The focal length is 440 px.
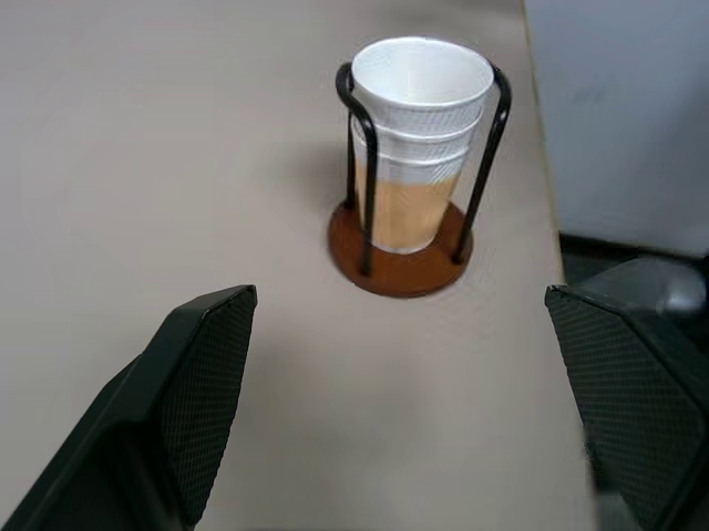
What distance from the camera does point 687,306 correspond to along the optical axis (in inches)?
17.08

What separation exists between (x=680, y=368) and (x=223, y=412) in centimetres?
7.6

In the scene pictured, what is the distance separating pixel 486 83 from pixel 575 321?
171 mm

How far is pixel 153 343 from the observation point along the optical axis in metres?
0.070

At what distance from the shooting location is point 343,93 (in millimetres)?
223

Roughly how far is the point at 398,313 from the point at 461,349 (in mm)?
46

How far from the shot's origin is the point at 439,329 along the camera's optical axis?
283mm

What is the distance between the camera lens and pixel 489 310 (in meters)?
0.292

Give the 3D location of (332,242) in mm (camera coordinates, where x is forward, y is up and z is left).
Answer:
(316, 18, 15)

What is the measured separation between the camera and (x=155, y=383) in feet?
0.203

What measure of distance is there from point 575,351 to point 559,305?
0.46 inches

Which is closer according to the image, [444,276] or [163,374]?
[163,374]

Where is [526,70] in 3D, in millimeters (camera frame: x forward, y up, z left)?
(468, 214, -186)

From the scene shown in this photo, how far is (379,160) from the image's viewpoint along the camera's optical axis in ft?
0.789

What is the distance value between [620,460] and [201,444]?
7.2 centimetres

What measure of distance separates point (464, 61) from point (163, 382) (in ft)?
0.783

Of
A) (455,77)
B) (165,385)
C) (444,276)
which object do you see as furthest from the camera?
(444,276)

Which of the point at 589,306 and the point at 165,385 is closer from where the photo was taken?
the point at 165,385

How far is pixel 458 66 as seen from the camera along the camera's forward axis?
9.57 inches

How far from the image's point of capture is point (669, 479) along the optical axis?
0.064m

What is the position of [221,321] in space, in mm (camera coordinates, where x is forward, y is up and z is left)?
(81, -10, 25)

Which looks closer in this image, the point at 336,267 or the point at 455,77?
the point at 455,77

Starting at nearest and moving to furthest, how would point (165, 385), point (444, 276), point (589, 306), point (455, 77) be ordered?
point (165, 385), point (589, 306), point (455, 77), point (444, 276)
